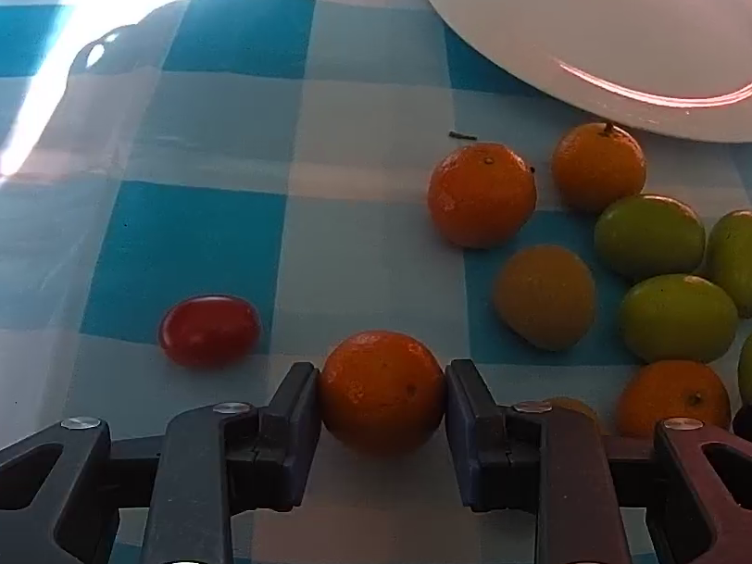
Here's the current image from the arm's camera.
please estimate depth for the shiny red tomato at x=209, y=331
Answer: 17 centimeters.
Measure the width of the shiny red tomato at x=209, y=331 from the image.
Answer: 2 centimeters.
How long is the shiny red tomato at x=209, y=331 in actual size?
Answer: 3 centimeters.
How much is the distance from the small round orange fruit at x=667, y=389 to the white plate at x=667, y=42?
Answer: 19 centimeters.
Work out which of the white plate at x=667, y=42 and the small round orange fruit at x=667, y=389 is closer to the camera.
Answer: The small round orange fruit.
